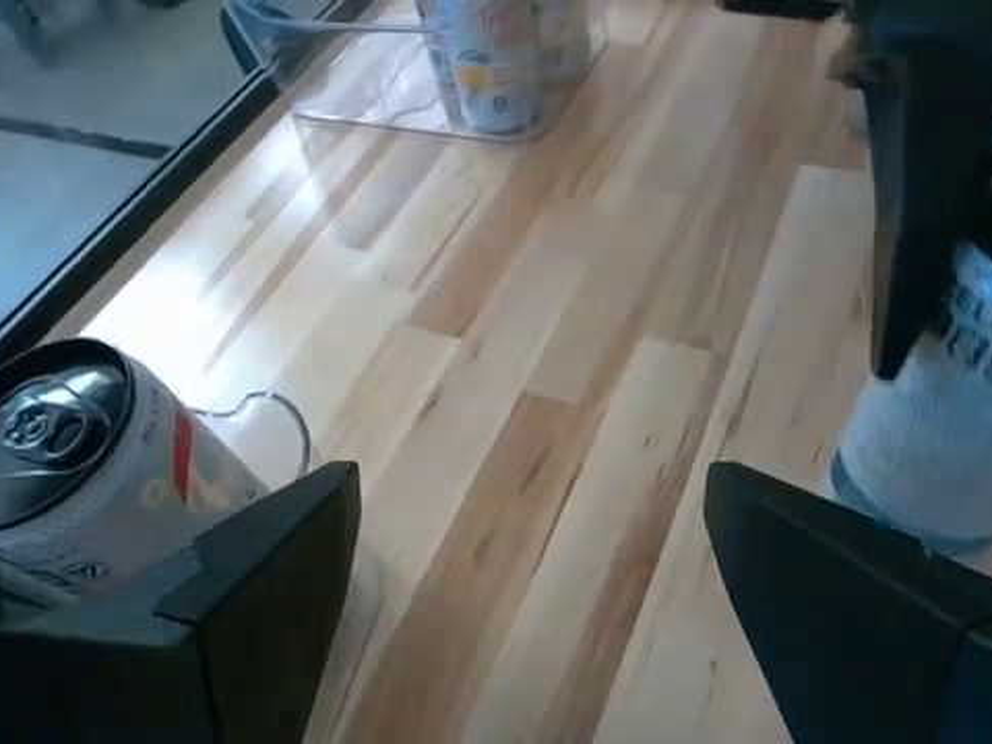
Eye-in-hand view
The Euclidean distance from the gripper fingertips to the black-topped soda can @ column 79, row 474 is 11 cm.
